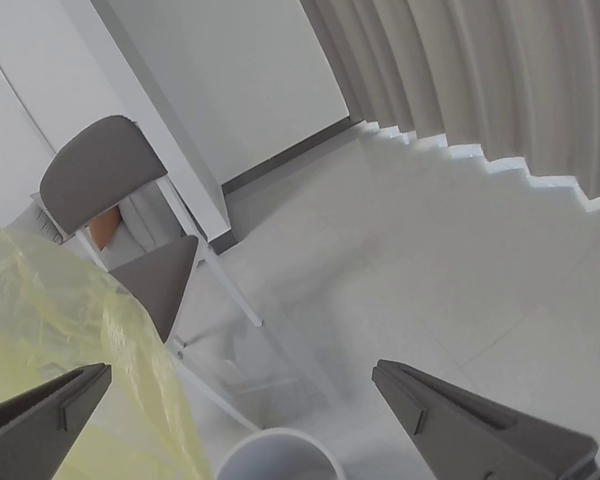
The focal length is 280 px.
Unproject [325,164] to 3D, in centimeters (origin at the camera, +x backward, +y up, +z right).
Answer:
(-180.4, 47.8, 17.1)

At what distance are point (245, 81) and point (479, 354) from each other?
1923mm

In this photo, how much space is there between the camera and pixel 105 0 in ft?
3.84

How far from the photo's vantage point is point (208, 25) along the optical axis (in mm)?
1513

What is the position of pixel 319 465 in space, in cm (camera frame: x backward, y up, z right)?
(-50.8, -46.1, 6.0)

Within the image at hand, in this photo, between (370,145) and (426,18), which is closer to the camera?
(426,18)

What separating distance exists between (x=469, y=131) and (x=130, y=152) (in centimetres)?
137.5

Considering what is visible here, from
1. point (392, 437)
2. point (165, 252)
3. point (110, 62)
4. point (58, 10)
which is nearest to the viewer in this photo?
point (392, 437)

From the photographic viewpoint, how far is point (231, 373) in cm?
84.3

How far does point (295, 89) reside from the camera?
6.172ft

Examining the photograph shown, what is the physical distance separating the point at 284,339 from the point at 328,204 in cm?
74.9

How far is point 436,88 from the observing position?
116.7 centimetres

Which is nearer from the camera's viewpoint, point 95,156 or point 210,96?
point 95,156

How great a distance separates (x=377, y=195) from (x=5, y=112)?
251.7cm

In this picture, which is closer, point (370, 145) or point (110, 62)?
point (110, 62)

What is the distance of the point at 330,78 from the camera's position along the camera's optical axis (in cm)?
192.7

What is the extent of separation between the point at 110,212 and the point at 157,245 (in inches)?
10.86

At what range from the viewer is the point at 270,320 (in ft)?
3.19

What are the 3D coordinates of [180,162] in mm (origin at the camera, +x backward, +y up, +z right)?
(-1188, 356, -534)

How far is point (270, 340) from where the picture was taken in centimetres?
89.8

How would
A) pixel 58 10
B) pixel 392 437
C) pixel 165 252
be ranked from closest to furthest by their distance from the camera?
pixel 392 437
pixel 165 252
pixel 58 10

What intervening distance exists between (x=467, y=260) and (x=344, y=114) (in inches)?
62.95

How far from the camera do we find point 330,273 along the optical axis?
1044 mm
